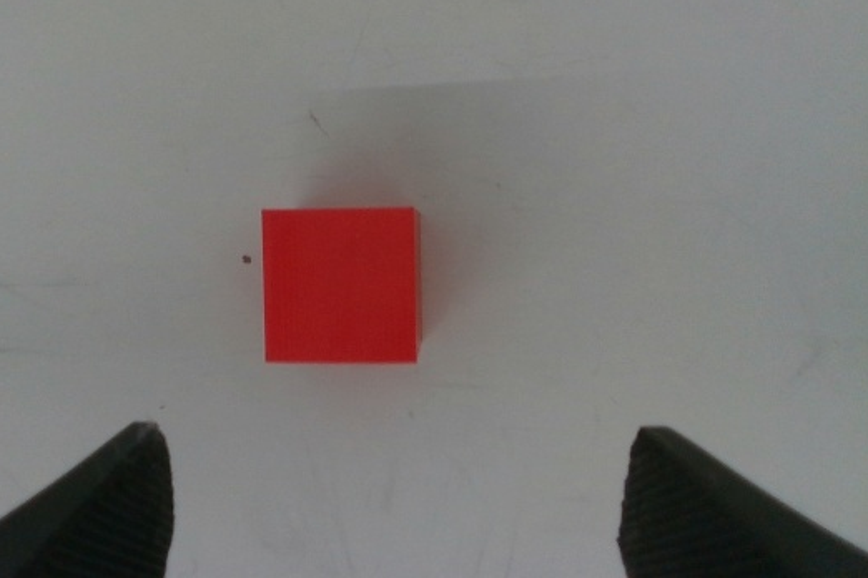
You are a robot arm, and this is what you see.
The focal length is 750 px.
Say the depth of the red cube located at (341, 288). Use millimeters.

About 243 mm.

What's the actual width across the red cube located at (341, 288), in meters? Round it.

Best guess: 0.05 m.

